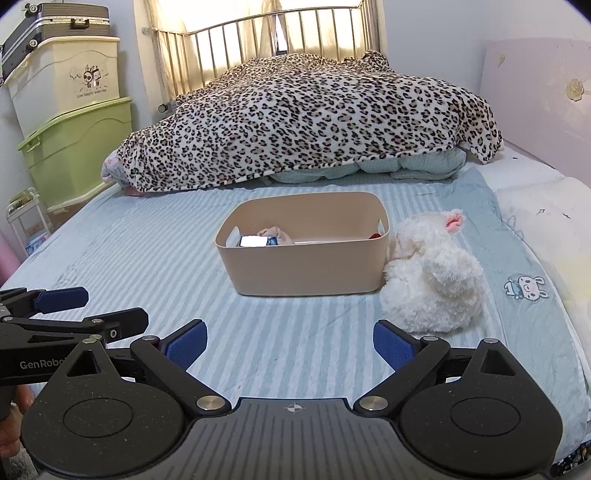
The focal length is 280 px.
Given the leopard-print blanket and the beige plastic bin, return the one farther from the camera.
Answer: leopard-print blanket
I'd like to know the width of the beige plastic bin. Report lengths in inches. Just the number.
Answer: 11
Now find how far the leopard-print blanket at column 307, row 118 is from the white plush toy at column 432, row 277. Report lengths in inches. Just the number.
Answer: 25
